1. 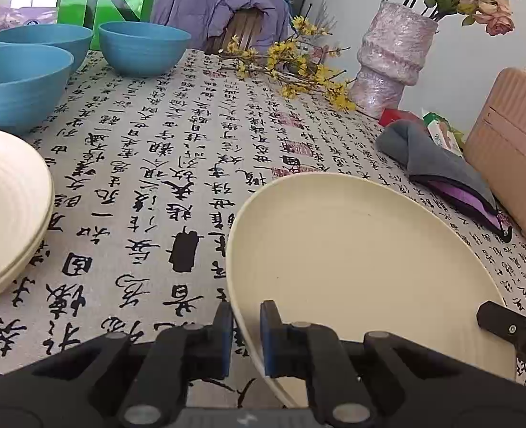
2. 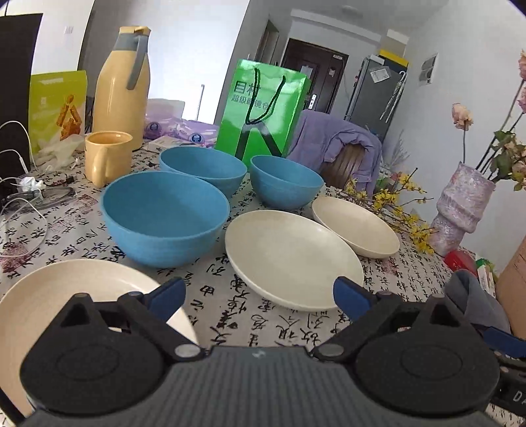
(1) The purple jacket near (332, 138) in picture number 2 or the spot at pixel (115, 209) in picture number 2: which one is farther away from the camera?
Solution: The purple jacket near (332, 138) in picture number 2
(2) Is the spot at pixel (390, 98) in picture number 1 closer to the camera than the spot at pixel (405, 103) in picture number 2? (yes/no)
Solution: Yes
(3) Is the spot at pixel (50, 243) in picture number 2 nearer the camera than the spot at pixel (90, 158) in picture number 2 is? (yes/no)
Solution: Yes
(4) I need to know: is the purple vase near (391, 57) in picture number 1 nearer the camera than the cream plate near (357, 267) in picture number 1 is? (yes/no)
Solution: No
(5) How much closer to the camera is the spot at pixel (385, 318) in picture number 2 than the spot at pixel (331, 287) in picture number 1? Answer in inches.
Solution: 5.4 inches
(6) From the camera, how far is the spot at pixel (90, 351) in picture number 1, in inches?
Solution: 3.1 inches
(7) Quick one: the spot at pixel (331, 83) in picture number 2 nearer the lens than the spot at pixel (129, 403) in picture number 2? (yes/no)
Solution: No
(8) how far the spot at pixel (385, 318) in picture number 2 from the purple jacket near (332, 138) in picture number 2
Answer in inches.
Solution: 47.6 inches
